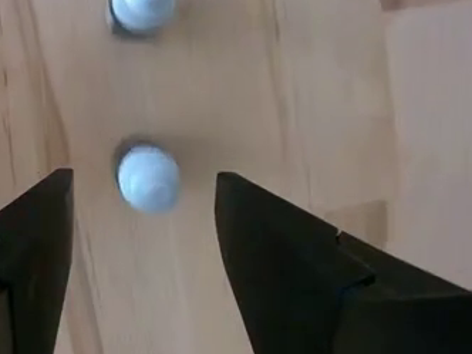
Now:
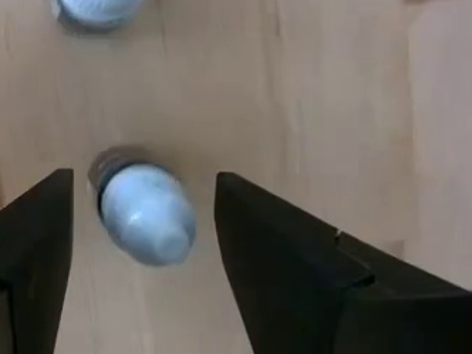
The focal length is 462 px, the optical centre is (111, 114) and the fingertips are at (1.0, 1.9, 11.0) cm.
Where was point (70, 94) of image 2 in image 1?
[118, 83]
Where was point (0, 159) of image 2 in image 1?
[68, 132]
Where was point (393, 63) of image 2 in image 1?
[373, 58]
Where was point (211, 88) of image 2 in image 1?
[224, 78]
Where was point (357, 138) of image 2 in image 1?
[343, 117]
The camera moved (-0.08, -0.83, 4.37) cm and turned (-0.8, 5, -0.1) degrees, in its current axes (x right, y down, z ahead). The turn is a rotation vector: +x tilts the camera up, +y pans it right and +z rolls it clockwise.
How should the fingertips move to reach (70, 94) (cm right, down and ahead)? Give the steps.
In image 1: (118, 83)
Lens distortion: small
Corrected for the turn = (118, 83) rotated by (0.8, -5, 0.1) degrees = (78, 76)
Shift in y = 76 - 94 = -18 px
Pixels from centre = 76 - 114 = -38 px
Depth = (focal length * move down - pixels from centre * move ahead) / shift = (462 * (-0.83) - (-38) * 4.37) / (-18) = (-383.46 - (-166.06)) / (-18) = -217.4 / (-18) = 12.1 cm
Right of the camera = (x - centre x) * depth / focal length = (70 - 111) * 12.1 / 462 = -1.1 cm
Down from the camera = (y - centre y) * depth / focal length = (94 - 114) * 12.1 / 462 = -0.5 cm
Offset = (right, down, depth) - fingertips = (-1.1, -0.5, 12.1) - (1.0, 1.9, 11.0) = (-2.1, -2.4, 1.1) cm
Is that point where the fingertips would close? no
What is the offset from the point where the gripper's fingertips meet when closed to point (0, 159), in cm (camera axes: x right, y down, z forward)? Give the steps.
In image 1: (68, 132)
Lens distortion: small
Corrected for the turn = (68, 132) rotated by (0.8, -5, 0.1) degrees = (27, 126)
Shift in y = 126 - 159 = -33 px
Pixels from centre = 126 - 114 = 12 px
Depth = (focal length * move down - pixels from centre * move ahead) / shift = (462 * (-0.83) - 12 * 4.37) / (-33) = (-383.46 - 52.44) / (-33) = -435.9 / (-33) = 13.2 cm
Right of the camera = (x - centre x) * depth / focal length = (0 - 111) * 13.2 / 462 = -3.2 cm
Down from the camera = (y - centre y) * depth / focal length = (159 - 114) * 13.2 / 462 = 1.3 cm
Offset = (right, down, depth) - fingertips = (-3.2, 1.3, 13.2) - (1.0, 1.9, 11.0) = (-4.2, -0.6, 2.2) cm
Is that point where the fingertips would close? no
